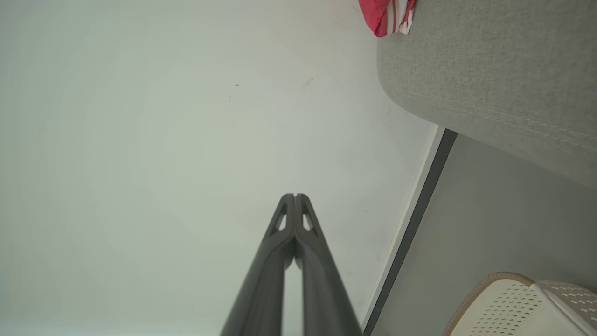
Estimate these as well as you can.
A string stretched from the sofa at column 489, row 70 to the jersey at column 385, row 14 would measure 15.3cm.
Of the jersey at column 385, row 14 and the surface at column 328, row 86, the one sitting further away is the surface at column 328, row 86.
Of the two, the sofa at column 489, row 70 and the surface at column 453, row 22, the farther is the surface at column 453, row 22.
